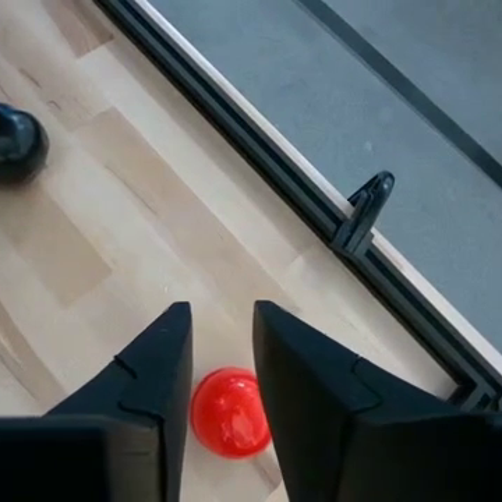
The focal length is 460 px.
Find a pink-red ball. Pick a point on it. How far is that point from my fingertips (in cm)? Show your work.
Where the fingertips would meet: at (232, 325), depth ≈ 10.9 cm
Pink-red ball: at (232, 413), depth ≈ 27.0 cm
Ahead = object depth - fingertip depth = 27.0 - 10.9 = 16.1 cm
Right of the fingertips ≈ 1.6 cm
Down from the fingertips ≈ 8.0 cm
Total distance = √(ahead² + right² + down²) = √(16.1² + 1.6² + 8.0²) = 18.0 cm
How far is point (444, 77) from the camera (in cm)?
159.8
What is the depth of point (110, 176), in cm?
35.4
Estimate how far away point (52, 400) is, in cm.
29.6
